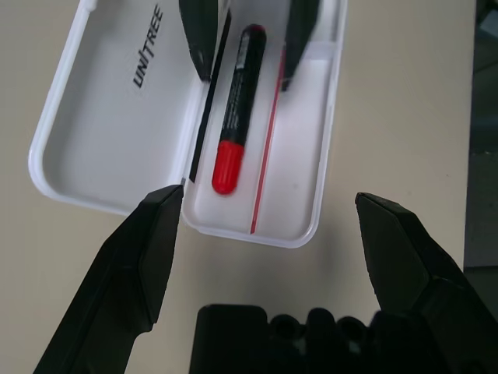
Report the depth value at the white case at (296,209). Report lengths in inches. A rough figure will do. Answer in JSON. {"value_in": 8}
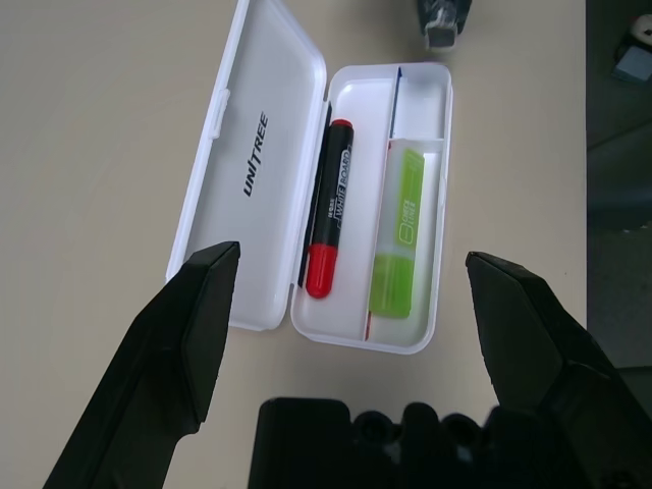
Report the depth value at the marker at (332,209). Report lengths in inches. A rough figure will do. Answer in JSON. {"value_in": 10}
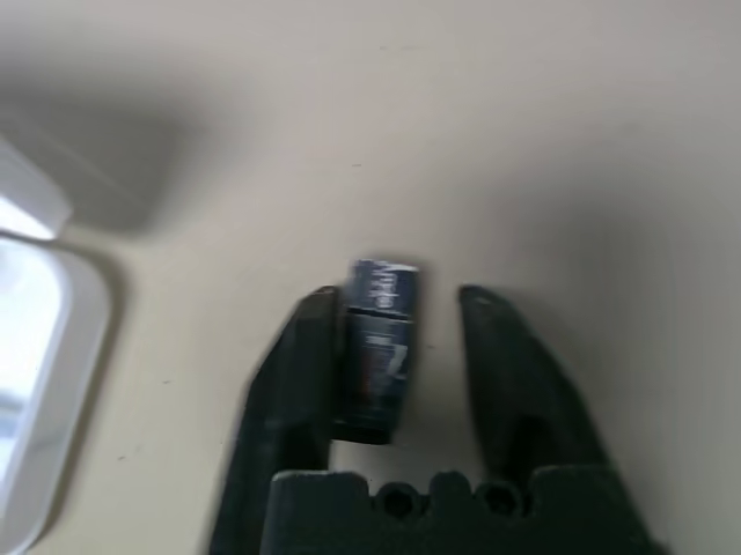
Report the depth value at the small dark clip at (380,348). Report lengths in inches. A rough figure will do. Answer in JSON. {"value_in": 4}
